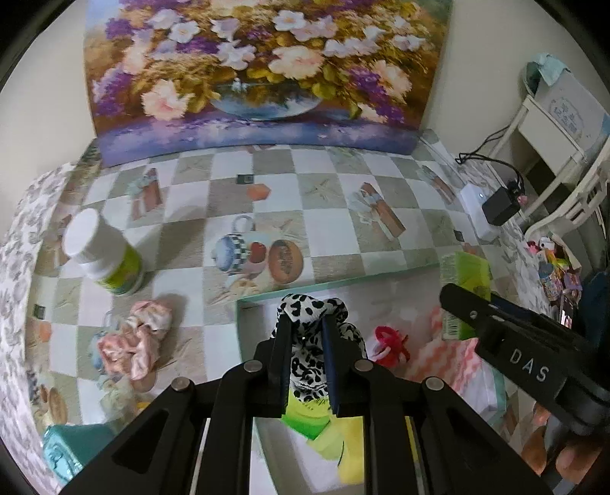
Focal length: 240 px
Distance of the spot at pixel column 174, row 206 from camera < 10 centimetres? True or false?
False.
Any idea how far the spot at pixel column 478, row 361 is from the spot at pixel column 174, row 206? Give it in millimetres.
I'd say 409 millimetres.
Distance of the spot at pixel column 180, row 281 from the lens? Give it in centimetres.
It's about 23.1 centimetres away.
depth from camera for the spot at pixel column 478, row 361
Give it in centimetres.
The camera is 17.8 centimetres from the spot at pixel column 478, row 361.
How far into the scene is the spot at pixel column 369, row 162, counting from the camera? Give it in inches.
14.1 inches.
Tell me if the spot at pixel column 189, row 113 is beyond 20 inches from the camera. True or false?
False.
